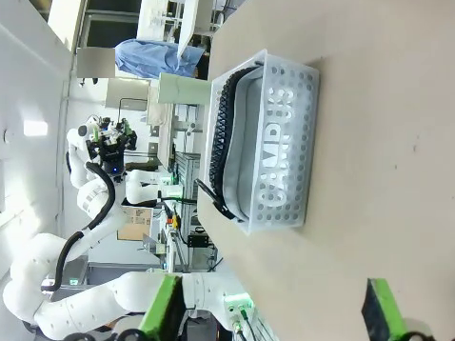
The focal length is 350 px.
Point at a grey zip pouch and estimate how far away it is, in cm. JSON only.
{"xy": [241, 132], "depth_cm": 41.4}
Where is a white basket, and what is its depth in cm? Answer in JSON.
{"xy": [292, 72], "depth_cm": 38.1}
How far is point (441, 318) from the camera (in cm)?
21.8
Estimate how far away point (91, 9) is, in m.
3.983
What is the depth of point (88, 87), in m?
4.630
